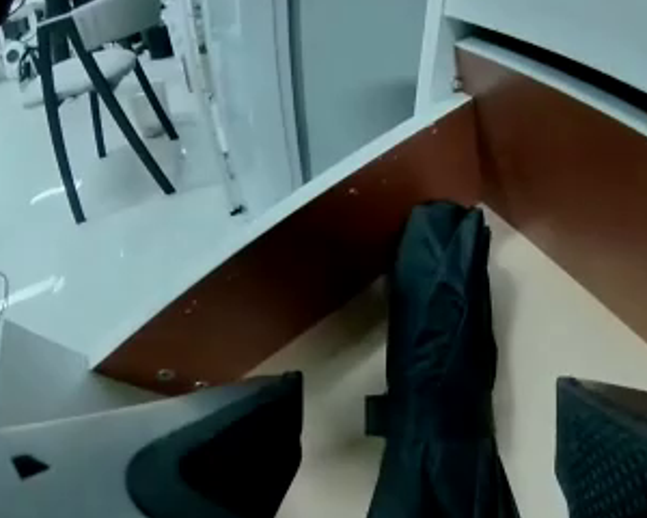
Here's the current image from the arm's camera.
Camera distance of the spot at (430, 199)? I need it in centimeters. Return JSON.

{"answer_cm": 19.7}

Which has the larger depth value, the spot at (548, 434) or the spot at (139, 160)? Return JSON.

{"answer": "spot at (139, 160)"}

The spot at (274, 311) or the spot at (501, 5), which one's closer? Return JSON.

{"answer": "spot at (501, 5)"}

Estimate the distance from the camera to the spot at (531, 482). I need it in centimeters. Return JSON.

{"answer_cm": 13.5}

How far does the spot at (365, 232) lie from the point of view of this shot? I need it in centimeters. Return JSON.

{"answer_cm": 19.4}

